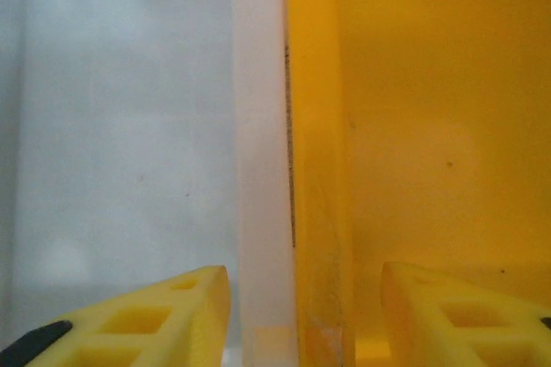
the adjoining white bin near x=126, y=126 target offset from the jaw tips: 7.1 centimetres to the left / 1.6 centimetres up / 6.6 centimetres forward
